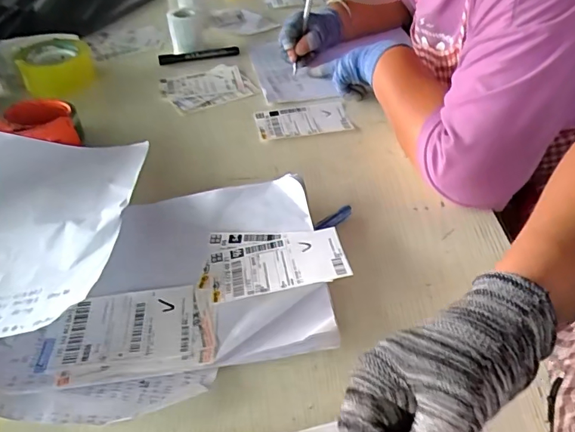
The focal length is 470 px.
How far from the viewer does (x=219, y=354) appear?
0.390 meters

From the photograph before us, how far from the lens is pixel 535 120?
454 millimetres

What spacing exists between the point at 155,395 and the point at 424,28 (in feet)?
1.790

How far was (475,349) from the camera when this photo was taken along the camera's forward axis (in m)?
0.210

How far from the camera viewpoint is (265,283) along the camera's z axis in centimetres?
43.1

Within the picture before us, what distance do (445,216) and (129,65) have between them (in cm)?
54.6

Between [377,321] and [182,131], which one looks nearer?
[377,321]

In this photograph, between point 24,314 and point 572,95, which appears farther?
point 572,95

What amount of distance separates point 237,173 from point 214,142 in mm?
70

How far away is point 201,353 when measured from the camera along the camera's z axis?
1.286 feet

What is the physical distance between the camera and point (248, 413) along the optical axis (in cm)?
36.1

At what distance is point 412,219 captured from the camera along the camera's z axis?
516 millimetres

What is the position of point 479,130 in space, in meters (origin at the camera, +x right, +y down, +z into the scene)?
(0.184, -0.082, 0.452)

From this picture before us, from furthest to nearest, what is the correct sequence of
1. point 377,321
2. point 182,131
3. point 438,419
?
point 182,131 → point 377,321 → point 438,419

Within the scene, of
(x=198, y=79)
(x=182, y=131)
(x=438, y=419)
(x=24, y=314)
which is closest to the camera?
(x=438, y=419)

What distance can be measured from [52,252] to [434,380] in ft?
1.199

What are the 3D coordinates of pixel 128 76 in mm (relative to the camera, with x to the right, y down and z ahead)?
(-248, -219, 736)

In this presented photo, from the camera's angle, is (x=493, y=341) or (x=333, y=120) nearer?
(x=493, y=341)

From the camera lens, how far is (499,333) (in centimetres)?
21.7

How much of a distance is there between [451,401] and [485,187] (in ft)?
1.116

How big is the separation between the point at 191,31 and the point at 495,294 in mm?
681

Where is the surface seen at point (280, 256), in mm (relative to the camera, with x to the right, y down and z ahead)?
(-7, 39, 461)

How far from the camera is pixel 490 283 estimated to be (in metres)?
0.245
